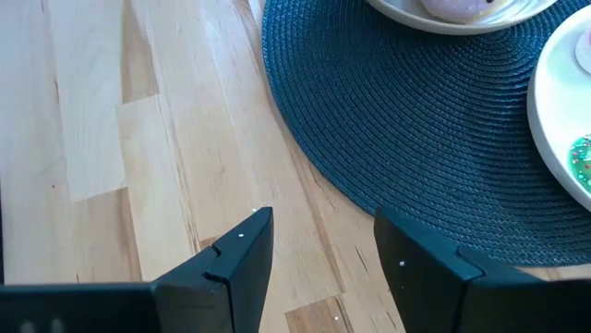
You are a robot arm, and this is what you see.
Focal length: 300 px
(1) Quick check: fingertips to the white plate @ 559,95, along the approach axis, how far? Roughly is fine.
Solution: 13 centimeters
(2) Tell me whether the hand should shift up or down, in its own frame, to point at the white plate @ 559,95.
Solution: up
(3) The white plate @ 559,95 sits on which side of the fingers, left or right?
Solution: right
